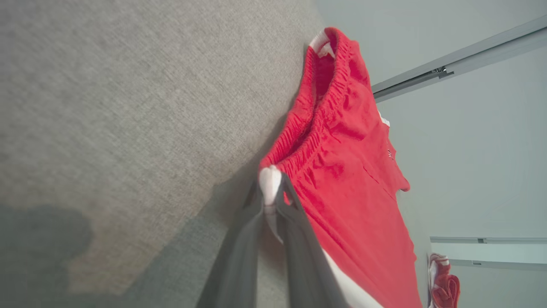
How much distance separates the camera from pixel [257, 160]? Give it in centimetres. 13.8
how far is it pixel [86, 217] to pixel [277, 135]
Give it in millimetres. 117
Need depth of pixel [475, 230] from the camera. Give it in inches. 40.2
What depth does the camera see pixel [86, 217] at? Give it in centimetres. 7.7
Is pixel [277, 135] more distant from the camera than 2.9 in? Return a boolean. true
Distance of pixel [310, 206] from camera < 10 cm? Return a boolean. false
